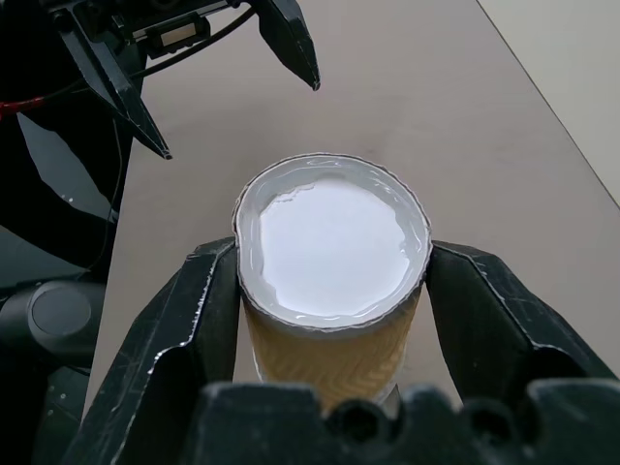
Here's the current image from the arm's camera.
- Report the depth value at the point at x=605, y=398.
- Maybe 54 mm.
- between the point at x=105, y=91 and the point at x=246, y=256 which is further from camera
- The point at x=105, y=91 lies farther out.
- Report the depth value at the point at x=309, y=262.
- Somewhere near 95 mm.
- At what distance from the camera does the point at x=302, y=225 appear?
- Around 102 mm.
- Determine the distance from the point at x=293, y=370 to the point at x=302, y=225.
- Somewhere around 39 mm.
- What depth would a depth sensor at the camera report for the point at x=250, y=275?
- It's about 94 mm away.
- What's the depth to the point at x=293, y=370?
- It's about 102 mm away.
